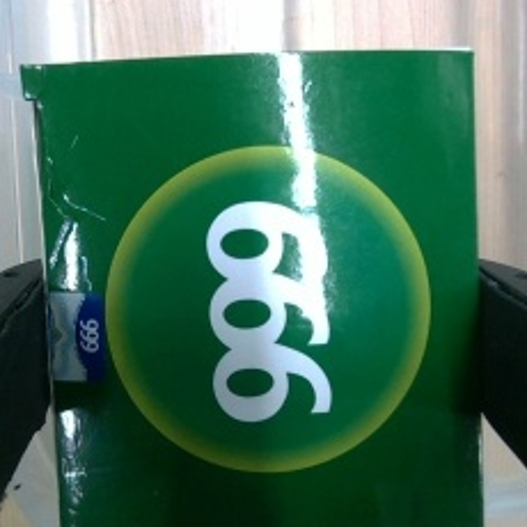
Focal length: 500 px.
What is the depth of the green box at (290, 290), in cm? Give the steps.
True span: about 7.0 cm
Endpoints: (50, 294), (474, 287)
Span in pixels = sqrt((474 - 50)^2 + (294 - 287)^2) = 424 px
Depth = focal length * true span / span in pixels = 500 * 7.0 / 424 = 8.3 cm
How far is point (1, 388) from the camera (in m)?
0.071
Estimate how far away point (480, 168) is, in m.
0.200
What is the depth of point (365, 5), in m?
0.195
